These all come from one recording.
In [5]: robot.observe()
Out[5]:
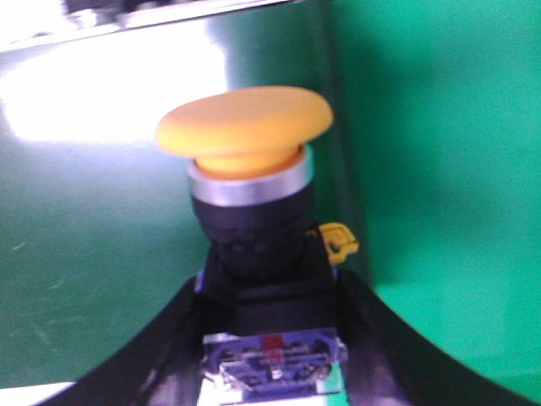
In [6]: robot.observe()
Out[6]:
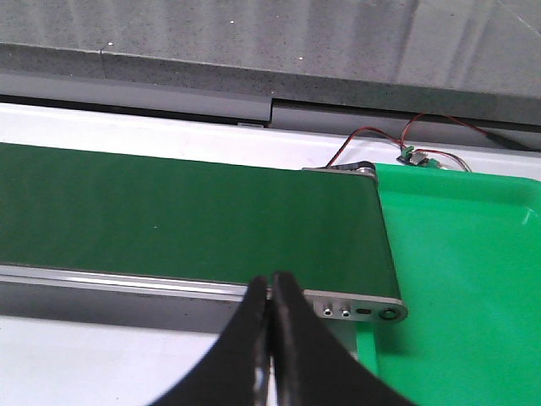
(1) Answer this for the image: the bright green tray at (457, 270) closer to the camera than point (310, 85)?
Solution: yep
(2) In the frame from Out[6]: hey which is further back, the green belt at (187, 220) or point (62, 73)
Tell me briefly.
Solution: Point (62, 73), I'd say.
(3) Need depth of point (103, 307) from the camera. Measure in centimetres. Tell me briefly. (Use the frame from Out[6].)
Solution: Close to 34.8cm.
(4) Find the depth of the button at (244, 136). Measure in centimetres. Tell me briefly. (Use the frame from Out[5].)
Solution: Its depth is about 8.8cm.
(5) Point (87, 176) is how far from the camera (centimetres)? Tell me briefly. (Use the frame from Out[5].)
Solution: 15.9cm or so.
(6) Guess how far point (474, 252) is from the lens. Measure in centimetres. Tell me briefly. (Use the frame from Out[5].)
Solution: That's 21.5cm.
